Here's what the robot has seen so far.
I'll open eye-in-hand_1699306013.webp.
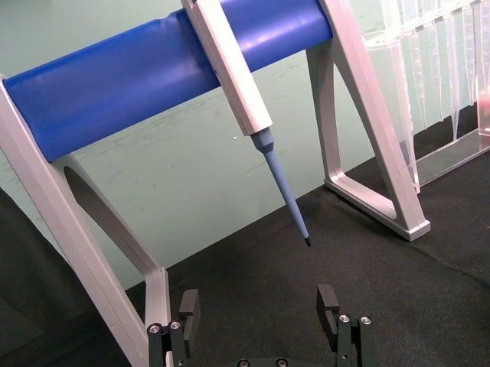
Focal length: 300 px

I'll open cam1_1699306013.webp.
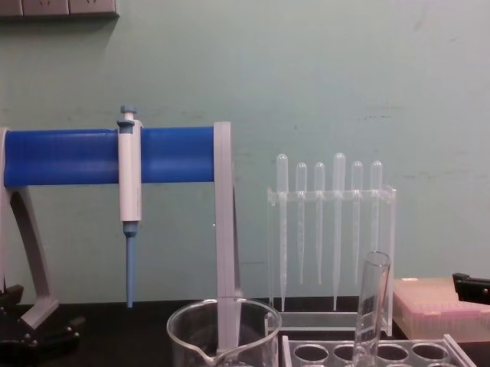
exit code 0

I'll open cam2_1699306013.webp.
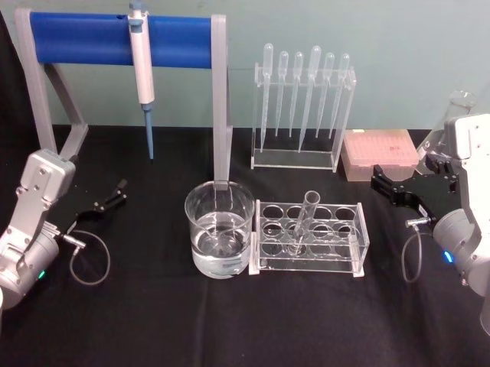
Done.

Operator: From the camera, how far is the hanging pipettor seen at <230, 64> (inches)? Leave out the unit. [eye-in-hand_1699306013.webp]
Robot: 8.9
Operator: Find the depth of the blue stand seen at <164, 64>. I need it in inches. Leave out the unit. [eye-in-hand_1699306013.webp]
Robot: 9.7
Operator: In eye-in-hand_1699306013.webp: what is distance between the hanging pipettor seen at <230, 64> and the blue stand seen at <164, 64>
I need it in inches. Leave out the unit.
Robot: 2.3
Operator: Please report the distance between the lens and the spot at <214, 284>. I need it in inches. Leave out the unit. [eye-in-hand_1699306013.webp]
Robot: 14.2
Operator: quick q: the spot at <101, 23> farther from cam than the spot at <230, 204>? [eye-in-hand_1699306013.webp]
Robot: nope
